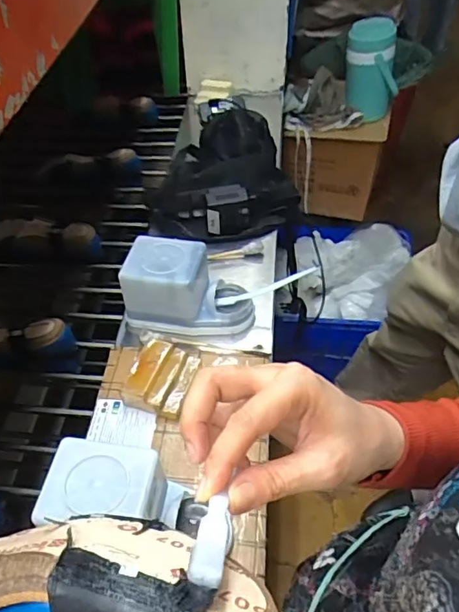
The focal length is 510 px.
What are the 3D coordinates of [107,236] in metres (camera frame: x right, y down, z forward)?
(-0.253, -0.142, 1.043)

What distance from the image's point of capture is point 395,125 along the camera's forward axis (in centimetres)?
225.0

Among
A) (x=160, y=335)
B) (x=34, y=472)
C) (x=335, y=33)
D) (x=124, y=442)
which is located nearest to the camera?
(x=124, y=442)

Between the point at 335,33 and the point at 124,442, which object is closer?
the point at 124,442

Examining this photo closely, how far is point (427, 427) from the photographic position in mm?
307

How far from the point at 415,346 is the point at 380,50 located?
2.605ft

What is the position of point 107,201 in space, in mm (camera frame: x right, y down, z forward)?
(-288, -241, 1192)

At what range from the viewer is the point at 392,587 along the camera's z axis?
22.5cm

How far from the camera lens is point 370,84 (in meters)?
1.430

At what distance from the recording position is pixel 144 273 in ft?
2.376

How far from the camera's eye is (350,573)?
34.7cm

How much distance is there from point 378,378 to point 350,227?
0.627 meters

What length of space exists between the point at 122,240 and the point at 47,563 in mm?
873

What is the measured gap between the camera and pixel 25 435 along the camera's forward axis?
1018 mm

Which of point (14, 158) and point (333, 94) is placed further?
point (333, 94)

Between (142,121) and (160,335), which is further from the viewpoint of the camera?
(142,121)

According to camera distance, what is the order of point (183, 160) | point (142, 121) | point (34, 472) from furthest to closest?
point (142, 121)
point (183, 160)
point (34, 472)

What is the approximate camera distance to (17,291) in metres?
1.012

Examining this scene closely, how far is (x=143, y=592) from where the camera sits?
0.186 metres

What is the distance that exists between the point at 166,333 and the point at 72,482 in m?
0.319

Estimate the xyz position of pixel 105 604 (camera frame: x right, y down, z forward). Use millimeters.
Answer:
(-47, 113, 182)

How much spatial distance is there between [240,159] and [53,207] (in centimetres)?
48.4

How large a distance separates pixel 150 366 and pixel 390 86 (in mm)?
1180
